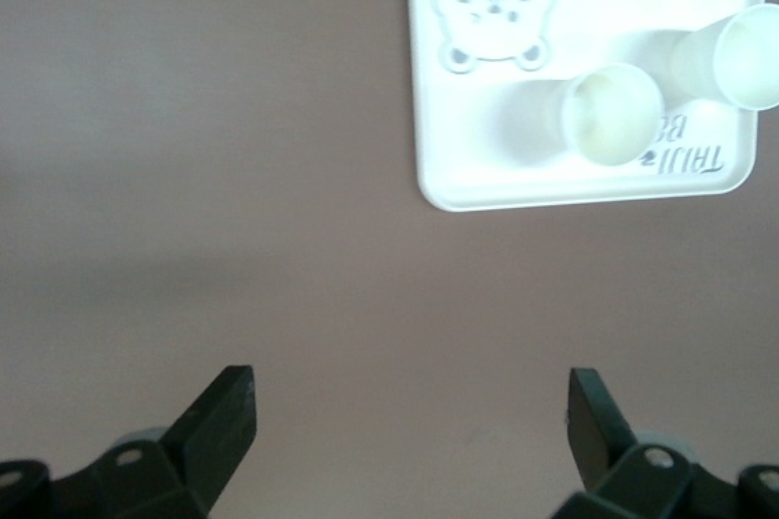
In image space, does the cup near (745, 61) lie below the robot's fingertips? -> No.
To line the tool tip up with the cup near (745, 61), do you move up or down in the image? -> Up.
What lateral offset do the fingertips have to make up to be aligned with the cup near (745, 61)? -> Right 260 millimetres.
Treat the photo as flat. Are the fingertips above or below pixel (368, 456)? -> Above.
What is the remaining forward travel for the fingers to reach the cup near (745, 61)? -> 291 millimetres.
